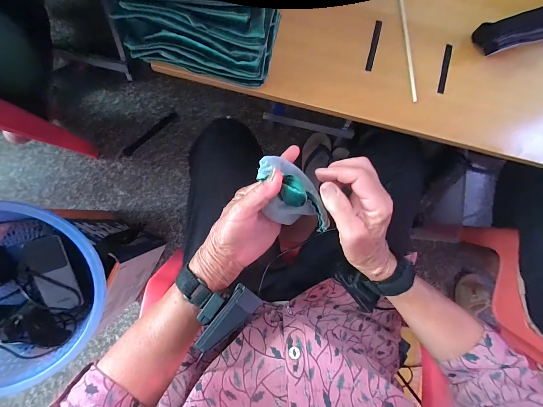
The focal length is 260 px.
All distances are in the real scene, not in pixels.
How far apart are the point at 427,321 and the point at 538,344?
0.47m

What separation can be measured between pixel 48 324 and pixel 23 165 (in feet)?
1.89

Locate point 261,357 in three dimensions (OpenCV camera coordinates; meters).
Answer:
(-0.012, 0.182, 0.306)

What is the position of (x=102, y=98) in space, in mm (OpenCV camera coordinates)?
(-512, -318, 786)

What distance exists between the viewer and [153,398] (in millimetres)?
275

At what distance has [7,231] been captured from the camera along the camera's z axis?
46.1 centimetres

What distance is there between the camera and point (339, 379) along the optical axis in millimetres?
282

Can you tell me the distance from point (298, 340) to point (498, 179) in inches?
30.40

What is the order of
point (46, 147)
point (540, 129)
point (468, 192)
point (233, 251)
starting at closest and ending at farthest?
point (233, 251)
point (540, 129)
point (46, 147)
point (468, 192)

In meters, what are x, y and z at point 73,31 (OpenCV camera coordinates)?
(-0.547, -0.474, 0.717)

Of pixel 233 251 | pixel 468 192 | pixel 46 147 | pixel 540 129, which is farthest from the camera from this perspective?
pixel 468 192

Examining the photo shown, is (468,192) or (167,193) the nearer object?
(167,193)

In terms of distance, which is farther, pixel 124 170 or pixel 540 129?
pixel 124 170

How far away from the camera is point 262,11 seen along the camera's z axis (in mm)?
291

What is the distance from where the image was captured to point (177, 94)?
2.666ft

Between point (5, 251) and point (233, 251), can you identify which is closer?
point (233, 251)

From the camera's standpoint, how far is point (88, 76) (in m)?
0.75

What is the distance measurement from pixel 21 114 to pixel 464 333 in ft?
2.90

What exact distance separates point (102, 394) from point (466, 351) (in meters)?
0.40

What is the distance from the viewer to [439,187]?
2.409 ft

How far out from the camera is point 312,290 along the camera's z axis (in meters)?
0.40

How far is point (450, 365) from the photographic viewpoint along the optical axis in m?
0.32

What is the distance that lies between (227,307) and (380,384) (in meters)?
0.19
